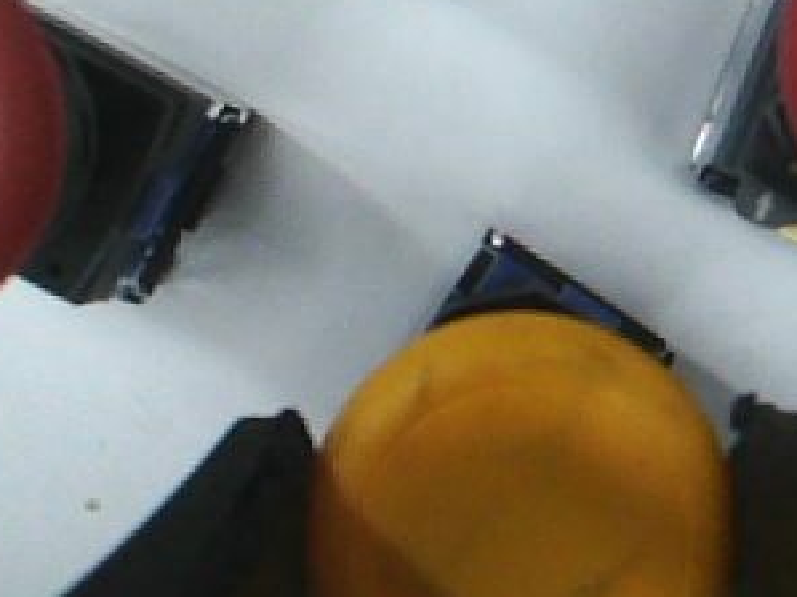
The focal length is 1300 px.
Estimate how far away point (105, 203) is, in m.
0.15
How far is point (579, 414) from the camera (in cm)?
11.3
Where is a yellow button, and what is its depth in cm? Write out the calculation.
Pixel: (518, 545)
Opposite edges: (313, 530), (729, 530)
Size in the image = 729 - 313 = 416 px
Real size: about 3.7 cm
Distance = focal length * real size / size in the image = 1300 * 3.7 / 416 = 11.6 cm
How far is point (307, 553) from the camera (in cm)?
11.8
